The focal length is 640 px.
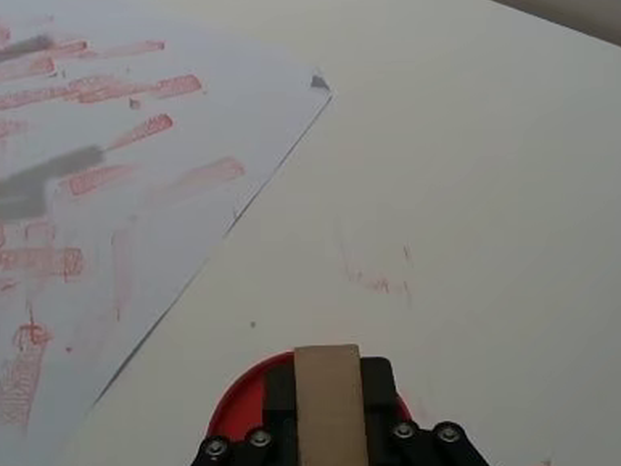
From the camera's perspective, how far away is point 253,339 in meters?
0.225

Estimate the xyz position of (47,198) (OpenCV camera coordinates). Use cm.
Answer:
(-10.7, -1.4, 25.8)

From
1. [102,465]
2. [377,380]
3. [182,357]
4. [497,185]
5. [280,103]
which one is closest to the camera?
[377,380]

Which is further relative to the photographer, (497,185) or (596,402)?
(497,185)

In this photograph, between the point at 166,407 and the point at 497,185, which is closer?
the point at 166,407

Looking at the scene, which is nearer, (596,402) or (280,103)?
(596,402)

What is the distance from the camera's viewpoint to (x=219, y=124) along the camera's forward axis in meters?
0.283

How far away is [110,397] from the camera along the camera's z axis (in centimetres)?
21.2

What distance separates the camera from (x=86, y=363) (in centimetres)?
21.9

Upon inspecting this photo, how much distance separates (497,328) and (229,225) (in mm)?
110

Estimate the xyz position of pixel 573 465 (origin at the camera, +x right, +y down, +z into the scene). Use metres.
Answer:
(0.084, 0.074, 0.203)

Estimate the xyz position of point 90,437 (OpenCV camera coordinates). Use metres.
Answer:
(-0.071, 0.066, 0.205)

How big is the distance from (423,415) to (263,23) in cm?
21.1

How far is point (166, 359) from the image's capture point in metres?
0.220

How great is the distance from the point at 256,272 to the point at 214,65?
0.389 feet

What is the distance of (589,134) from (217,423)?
20.5cm

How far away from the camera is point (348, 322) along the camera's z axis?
0.231 metres

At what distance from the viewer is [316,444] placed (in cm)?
14.9

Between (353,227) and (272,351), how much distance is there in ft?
0.207

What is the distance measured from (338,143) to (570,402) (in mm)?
138

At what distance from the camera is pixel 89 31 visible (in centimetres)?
31.8

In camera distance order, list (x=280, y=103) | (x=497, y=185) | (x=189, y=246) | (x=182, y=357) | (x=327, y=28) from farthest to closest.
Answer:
1. (x=327, y=28)
2. (x=280, y=103)
3. (x=497, y=185)
4. (x=189, y=246)
5. (x=182, y=357)

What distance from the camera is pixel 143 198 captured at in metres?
0.259
